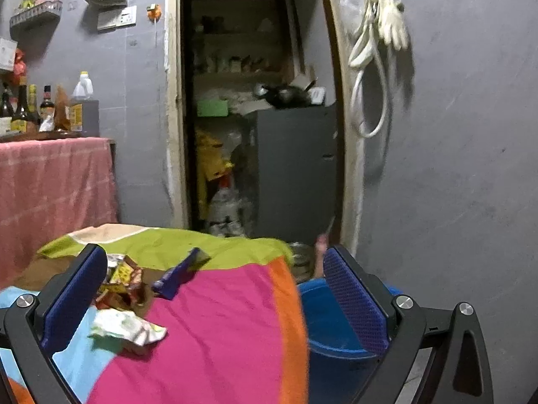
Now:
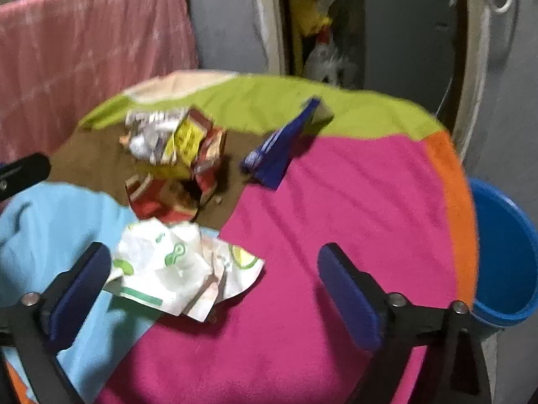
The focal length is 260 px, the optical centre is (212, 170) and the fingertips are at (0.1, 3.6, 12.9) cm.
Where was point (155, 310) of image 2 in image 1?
[119, 341]
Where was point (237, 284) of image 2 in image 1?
[155, 337]
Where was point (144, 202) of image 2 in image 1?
[101, 303]
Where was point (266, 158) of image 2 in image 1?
[165, 283]
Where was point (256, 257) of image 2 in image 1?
[162, 327]
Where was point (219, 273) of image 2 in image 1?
[146, 329]
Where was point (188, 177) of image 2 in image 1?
[124, 291]
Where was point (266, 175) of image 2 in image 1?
[166, 292]
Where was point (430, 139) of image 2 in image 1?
[272, 262]
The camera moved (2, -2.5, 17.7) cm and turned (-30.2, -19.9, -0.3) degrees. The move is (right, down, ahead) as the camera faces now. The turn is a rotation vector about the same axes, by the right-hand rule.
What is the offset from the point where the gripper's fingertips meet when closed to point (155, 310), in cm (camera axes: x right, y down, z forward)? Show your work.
Same point in image 1: (119, 341)
Lens distortion: too large to triangulate
Depth ≈ 12.6 cm
Right of the camera ≈ -3.2 cm
Down from the camera ≈ 7.7 cm
From the fingertips = (right, down, depth) − fingertips = (-3.2, 7.7, 12.6) − (0.1, 3.6, 12.9) = (-3.3, 4.1, -0.3) cm
Would closing now pinch that exact spot? no
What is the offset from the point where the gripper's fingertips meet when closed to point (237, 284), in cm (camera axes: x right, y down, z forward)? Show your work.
Same point in image 1: (155, 337)
Lens distortion: too large to triangulate
Depth ≈ 12.8 cm
Right of the camera ≈ 1.4 cm
Down from the camera ≈ 6.1 cm
From the fingertips = (right, down, depth) − fingertips = (1.4, 6.1, 12.8) − (0.1, 3.6, 12.9) = (1.3, 2.5, -0.1) cm
Would closing now pinch that exact spot? no
